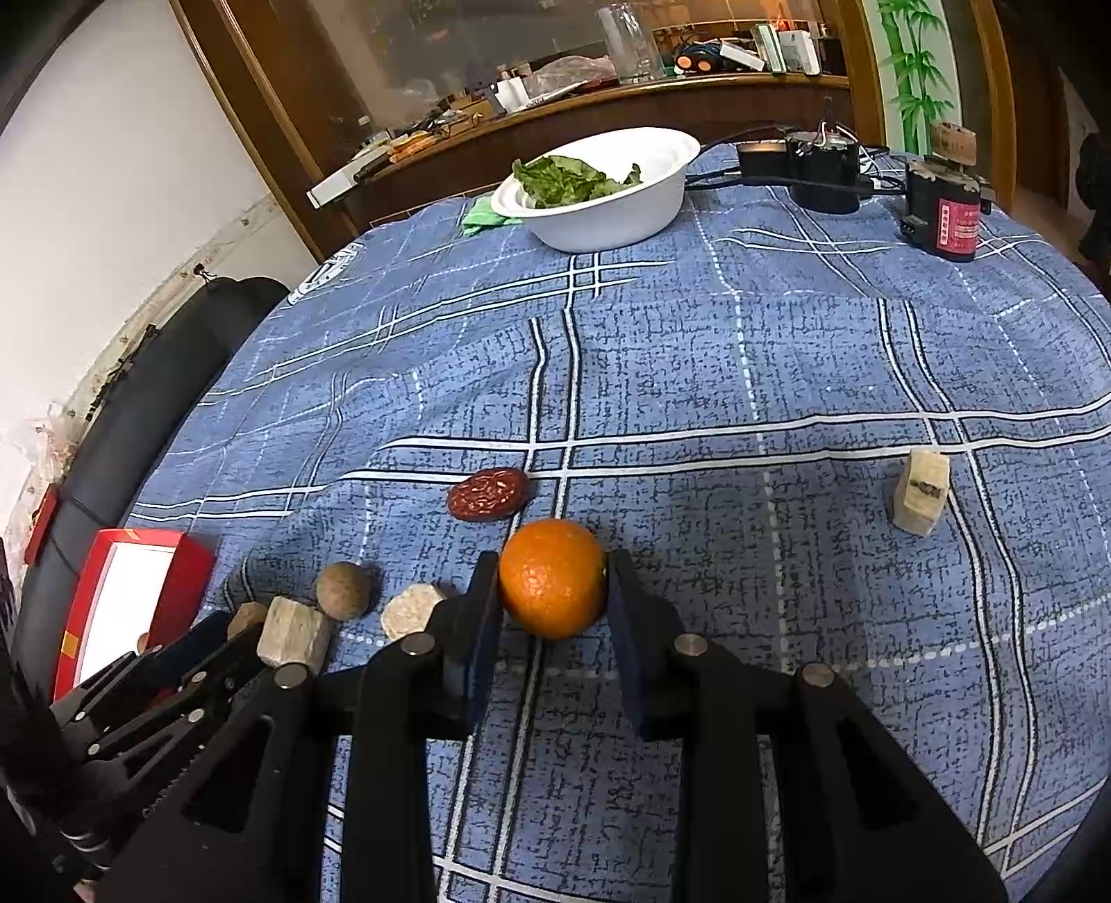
**If the small pale block @ (295, 631) were moved halfway toward the orange fruit @ (549, 569), would it then be right of the orange fruit @ (549, 569) in the camera's view?
(A) yes (B) no**
B

**If the photo were flipped vertically, which side would the pale round fruit @ (341, 584) be on, right or left?
(A) right (B) left**
B

**Which way would a fan aimed from the orange fruit @ (549, 569) at the pale round fruit @ (341, 584) push the air, left or right as seen by the camera?
(A) right (B) left**
B

